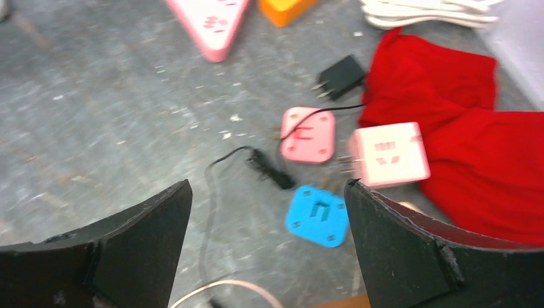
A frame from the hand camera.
Q1. Relative to the photo, should the white power strip be pushed down or up so it arrives at the pink adapter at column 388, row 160?
a: up
b: down
A1. b

Q2. In the image, does the white power strip appear up or down from the plug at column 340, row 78?
a: down
b: up
A2. b

Q3. Does the plug measure under 50mm across?
a: Yes
b: No
A3. a

